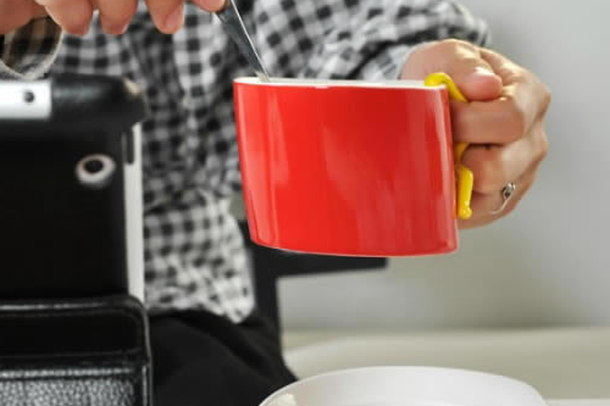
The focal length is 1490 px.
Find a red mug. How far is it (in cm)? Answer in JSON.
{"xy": [351, 165], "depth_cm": 69.1}
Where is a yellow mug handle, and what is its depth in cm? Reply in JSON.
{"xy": [458, 149], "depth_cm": 73.1}
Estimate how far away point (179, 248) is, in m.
1.060
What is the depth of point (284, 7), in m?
1.076
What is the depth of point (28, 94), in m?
0.581
